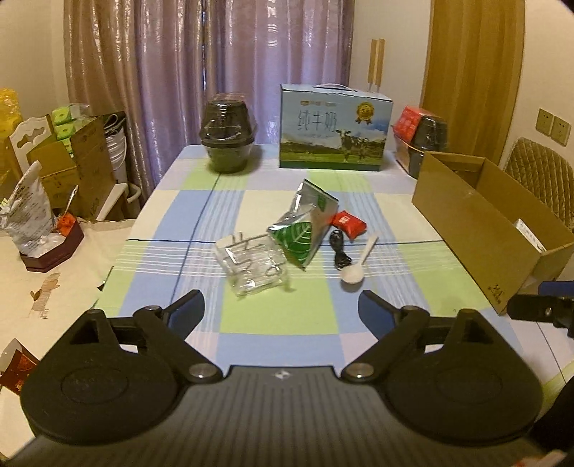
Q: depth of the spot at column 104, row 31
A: about 1.02 m
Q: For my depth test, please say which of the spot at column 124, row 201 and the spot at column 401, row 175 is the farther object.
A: the spot at column 124, row 201
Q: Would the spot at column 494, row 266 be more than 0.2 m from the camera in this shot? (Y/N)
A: Y
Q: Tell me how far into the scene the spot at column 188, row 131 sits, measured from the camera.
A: about 1.48 m
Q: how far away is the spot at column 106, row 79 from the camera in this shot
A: about 1.23 m
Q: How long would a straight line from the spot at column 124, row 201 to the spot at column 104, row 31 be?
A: about 1.12 m
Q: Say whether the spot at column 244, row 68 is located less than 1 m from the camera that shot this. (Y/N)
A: N
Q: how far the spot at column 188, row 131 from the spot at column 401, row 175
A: about 1.28 m
